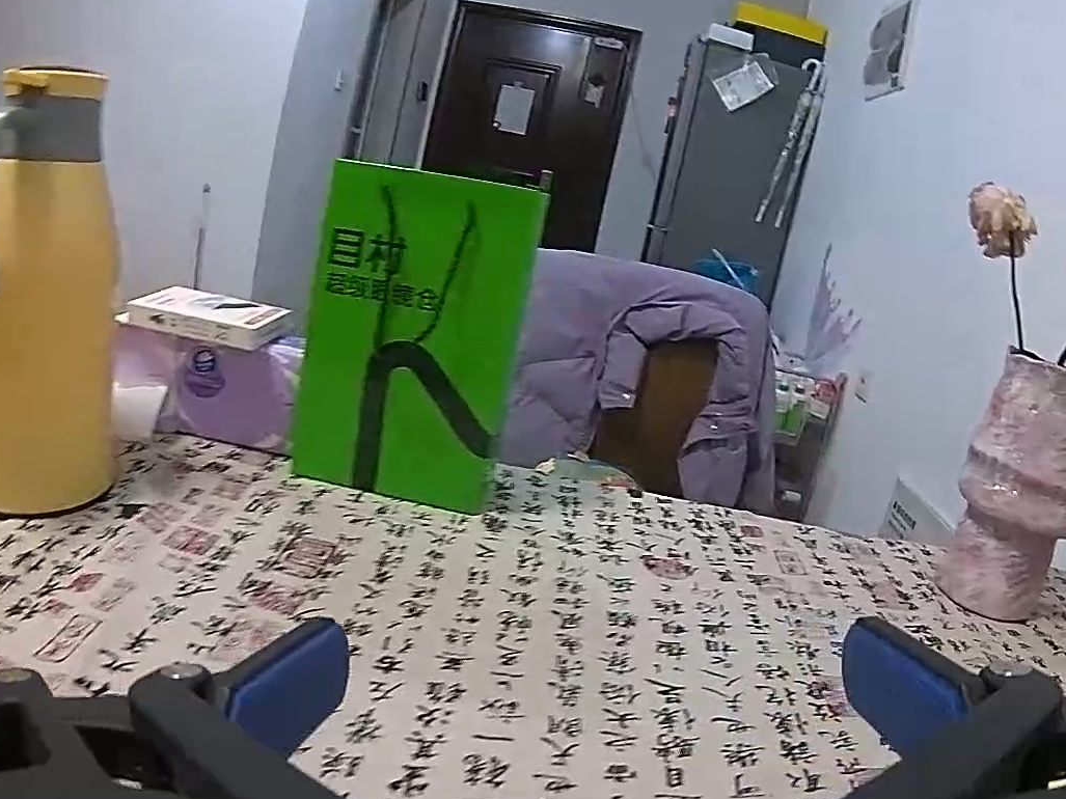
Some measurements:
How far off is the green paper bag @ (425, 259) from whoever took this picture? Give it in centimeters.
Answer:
That's 60.3 centimeters.
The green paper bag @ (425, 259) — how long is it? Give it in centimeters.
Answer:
My estimate is 27.3 centimeters.
